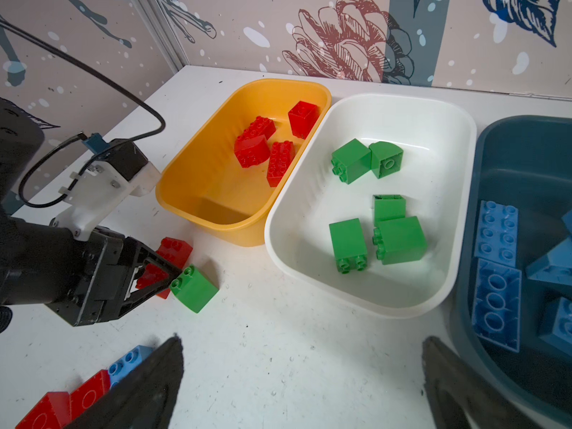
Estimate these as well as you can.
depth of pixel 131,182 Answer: approx. 0.23 m
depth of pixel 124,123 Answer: approx. 0.55 m
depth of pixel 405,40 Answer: approx. 0.39 m
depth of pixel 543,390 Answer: approx. 0.17 m
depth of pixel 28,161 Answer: approx. 0.15 m
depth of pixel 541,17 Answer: approx. 0.29 m
